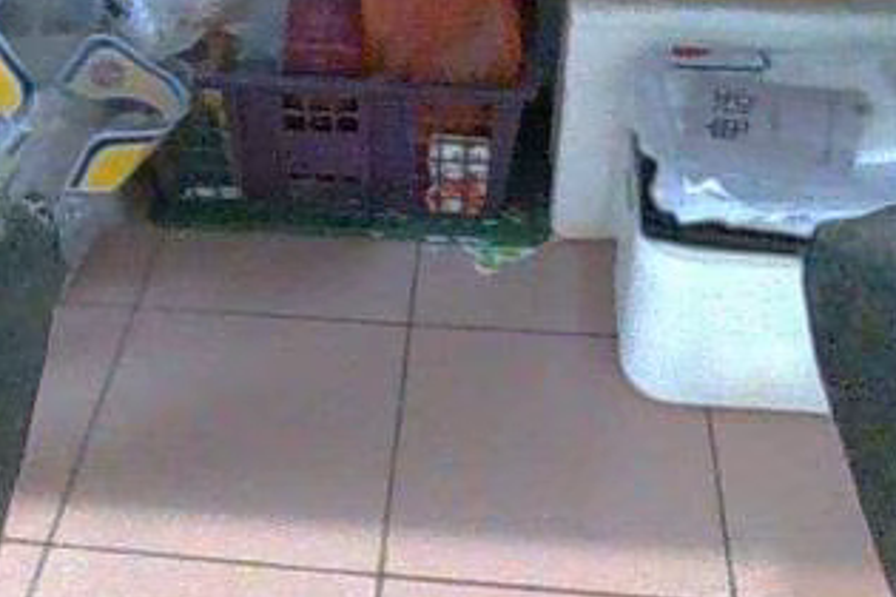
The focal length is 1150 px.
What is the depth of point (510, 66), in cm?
107.1
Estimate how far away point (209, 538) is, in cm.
90.7
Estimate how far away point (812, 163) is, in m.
0.846
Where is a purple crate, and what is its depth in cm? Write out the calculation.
Location: (365, 146)
Edge pixels: (232, 145), (517, 140)
Apparent span = sqrt((517 - 232)**2 + (145 - 140)**2) = 285 px
Physical span ~ 27.7 cm
Distance from the camera = focal length * physical span / apparent span = 1150 * 27.7 / 285 = 111.8 cm
